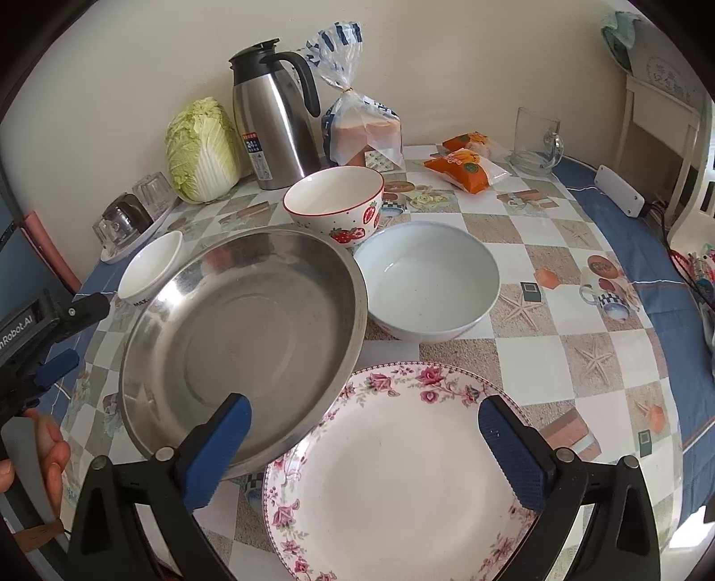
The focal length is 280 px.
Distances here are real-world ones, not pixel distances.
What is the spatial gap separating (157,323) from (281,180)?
12.77 inches

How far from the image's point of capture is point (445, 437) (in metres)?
0.169

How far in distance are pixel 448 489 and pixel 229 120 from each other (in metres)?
0.611

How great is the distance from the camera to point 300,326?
0.701 feet

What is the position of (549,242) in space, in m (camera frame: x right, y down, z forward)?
(0.227, -0.089, 0.268)

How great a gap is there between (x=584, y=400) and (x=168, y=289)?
0.404 meters

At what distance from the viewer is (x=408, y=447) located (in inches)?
6.66

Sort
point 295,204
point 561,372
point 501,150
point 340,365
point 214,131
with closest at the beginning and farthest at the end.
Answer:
point 340,365
point 561,372
point 295,204
point 214,131
point 501,150

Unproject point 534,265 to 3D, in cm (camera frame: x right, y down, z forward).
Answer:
(18.7, -5.4, 25.2)

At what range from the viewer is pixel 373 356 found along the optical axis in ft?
0.727

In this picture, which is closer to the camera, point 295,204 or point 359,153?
point 295,204

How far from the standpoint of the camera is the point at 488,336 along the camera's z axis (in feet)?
0.706

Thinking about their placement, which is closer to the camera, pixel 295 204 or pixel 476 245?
pixel 476 245

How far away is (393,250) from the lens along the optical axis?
23.4 centimetres

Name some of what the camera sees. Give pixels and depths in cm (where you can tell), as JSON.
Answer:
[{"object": "wide steel basin", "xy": [241, 340], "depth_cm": 21.5}, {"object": "glass mug", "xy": [536, 139]}, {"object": "round white bowl", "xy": [428, 277], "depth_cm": 23.7}, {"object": "cabbage", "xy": [201, 152], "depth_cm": 35.5}, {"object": "white square bowl", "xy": [151, 268], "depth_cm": 30.9}, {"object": "steel thermos jug", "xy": [272, 124], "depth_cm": 34.5}]

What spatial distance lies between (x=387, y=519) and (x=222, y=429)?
0.422ft

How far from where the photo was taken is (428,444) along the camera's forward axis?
0.168 m

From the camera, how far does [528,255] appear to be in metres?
0.261
